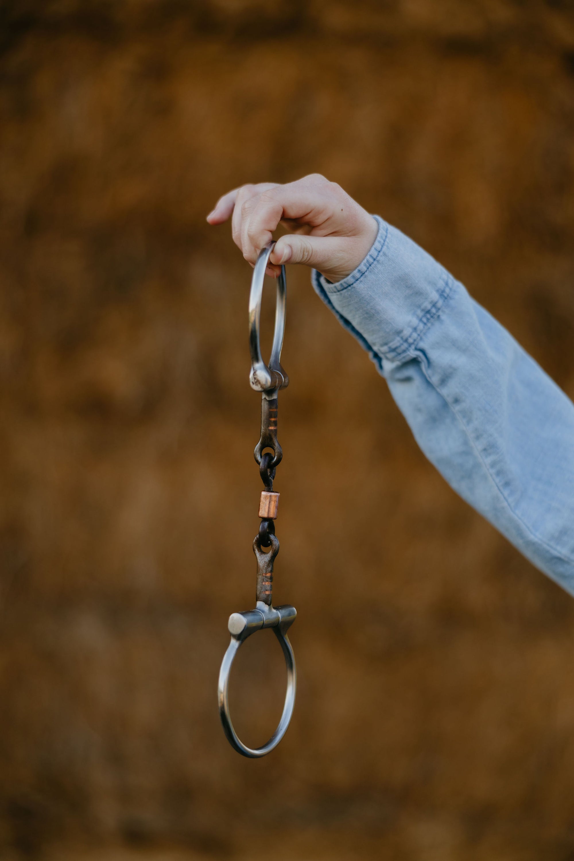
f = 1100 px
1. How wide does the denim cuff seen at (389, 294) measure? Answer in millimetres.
76 mm
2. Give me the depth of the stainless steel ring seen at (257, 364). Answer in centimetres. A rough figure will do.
59 cm
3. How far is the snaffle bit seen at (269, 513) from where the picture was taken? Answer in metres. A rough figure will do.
0.62 m
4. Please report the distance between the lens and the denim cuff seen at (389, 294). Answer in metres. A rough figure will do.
0.66 m
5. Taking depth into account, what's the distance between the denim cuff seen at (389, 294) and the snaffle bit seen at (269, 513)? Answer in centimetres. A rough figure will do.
15 cm
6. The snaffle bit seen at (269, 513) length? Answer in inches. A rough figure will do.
11 in
